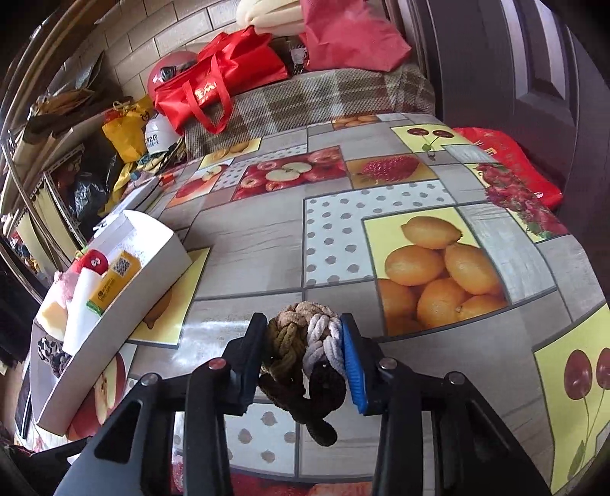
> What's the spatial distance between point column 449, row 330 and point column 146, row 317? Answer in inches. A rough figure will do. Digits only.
10
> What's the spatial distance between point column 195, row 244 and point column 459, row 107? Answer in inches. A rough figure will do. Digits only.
27
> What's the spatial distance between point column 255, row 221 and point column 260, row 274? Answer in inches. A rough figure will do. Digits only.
3
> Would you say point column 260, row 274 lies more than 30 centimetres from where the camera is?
No.
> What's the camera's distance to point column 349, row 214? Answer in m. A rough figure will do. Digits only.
0.22
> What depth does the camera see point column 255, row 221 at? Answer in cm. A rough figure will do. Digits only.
25
